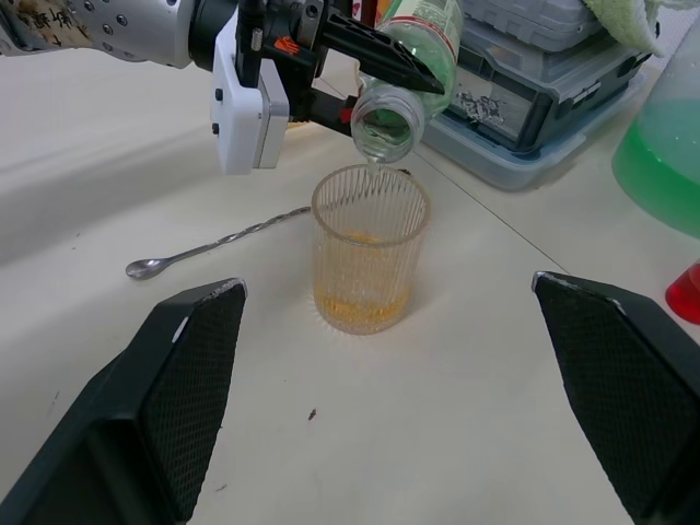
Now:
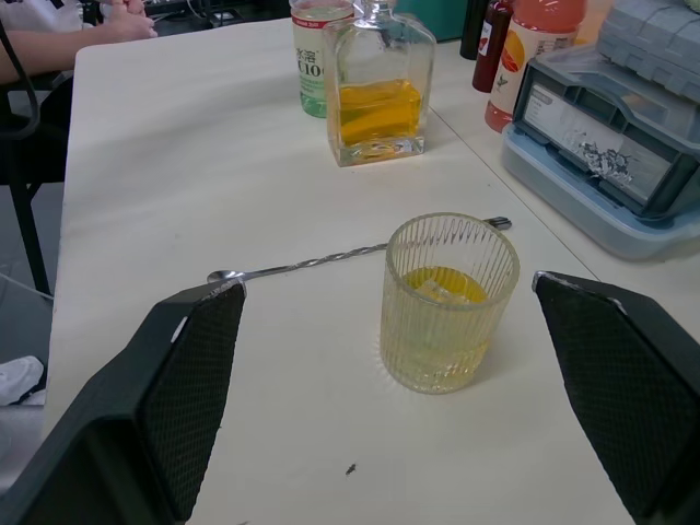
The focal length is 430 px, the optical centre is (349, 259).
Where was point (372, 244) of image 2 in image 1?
[287, 211]
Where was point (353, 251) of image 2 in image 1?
[270, 220]
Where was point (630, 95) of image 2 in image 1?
[492, 47]
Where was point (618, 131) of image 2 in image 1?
[487, 79]
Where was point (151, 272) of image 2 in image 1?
[59, 276]
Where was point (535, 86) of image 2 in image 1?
hidden
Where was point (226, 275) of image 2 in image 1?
[148, 264]
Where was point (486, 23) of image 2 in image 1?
out of view
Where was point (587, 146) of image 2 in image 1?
[464, 95]
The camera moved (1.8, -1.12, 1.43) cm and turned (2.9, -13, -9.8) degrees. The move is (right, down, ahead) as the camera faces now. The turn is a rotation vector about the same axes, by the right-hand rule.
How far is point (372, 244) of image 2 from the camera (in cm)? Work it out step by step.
Same point in image 1: (287, 211)
Lens distortion: small
Without the rotation = (287, 211) rotated by (-2.9, 13, 9.8) degrees = (392, 232)
Parallax in x = 392 - 372 = 20 px
Pixels from centre = 392 - 349 = 43 px
Depth = (focal length × move right - pixels from centre × move ahead) / parallax = (430 × 1.8 - 43 × 1.43) / 20 = (774 - 61.49) / 20 = 712.51 / 20 = 35.6 cm
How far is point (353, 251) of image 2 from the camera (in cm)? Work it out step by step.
Same point in image 1: (270, 220)
Lens distortion: small
Without the rotation = (270, 220) rotated by (-2.9, 13, 9.8) degrees = (374, 238)
Parallax in x = 374 - 353 = 21 px
Pixels from centre = 374 - 349 = 25 px
Depth = (focal length × move right - pixels from centre × move ahead) / parallax = (430 × 1.8 - 25 × 1.43) / 21 = (774 - 35.75) / 21 = 738.25 / 21 = 35.2 cm
